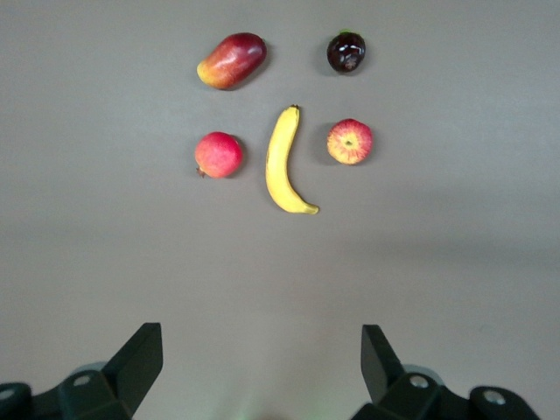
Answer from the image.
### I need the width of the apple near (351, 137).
72 millimetres

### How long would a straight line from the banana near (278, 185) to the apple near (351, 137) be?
146 millimetres

